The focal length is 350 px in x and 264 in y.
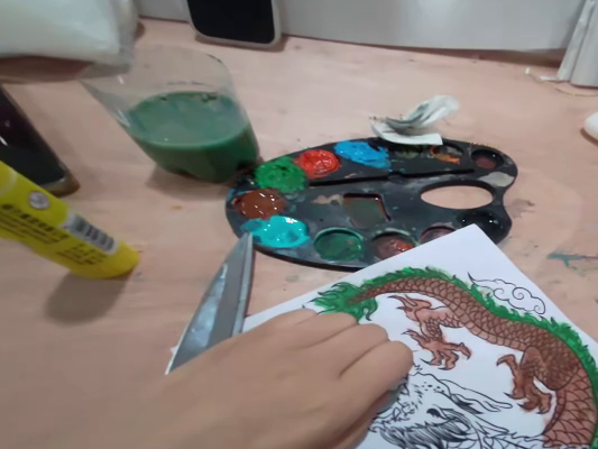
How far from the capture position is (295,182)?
0.269m

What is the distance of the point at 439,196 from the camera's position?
0.831ft

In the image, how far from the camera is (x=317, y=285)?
8.56 inches

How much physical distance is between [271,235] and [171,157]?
86 mm

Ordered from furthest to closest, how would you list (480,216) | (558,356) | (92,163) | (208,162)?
(92,163) > (208,162) > (480,216) > (558,356)

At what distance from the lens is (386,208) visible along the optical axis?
24.8 centimetres

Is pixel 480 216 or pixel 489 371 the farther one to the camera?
pixel 480 216

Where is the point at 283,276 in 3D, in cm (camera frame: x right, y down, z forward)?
(-0.9, 4.2, 22.7)

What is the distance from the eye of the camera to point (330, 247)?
0.233 metres

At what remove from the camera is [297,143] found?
12.18 inches

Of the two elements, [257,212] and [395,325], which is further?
[257,212]

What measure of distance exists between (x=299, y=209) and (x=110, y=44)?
23.6 centimetres

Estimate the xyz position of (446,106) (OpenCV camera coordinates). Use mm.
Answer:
(112, -122, 271)

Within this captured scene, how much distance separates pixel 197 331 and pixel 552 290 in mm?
210

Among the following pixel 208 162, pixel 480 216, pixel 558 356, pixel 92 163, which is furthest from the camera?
pixel 92 163

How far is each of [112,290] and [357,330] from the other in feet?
0.466

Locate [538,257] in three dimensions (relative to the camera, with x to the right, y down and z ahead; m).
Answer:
(0.161, 0.027, 0.209)

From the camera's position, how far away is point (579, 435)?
133 mm

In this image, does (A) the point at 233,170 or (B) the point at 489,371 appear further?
(A) the point at 233,170

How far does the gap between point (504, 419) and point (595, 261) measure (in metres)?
0.156

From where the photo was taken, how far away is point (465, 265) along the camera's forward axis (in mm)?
207

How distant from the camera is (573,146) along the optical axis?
0.283m

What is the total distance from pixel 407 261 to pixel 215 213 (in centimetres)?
13.1
